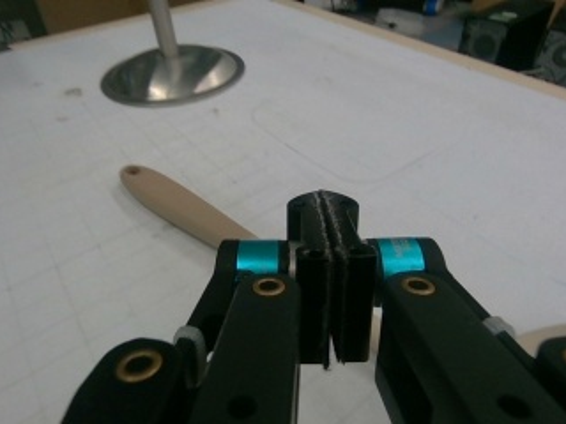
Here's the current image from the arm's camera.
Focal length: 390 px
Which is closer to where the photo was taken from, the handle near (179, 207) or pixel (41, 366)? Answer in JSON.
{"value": "pixel (41, 366)"}

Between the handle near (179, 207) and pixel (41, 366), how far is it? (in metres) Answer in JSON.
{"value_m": 0.101}

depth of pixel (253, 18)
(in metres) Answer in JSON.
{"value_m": 0.537}

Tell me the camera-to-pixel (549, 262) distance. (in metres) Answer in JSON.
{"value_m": 0.206}

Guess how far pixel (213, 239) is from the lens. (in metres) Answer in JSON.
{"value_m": 0.209}

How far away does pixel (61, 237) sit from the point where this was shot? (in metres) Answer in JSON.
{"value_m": 0.230}

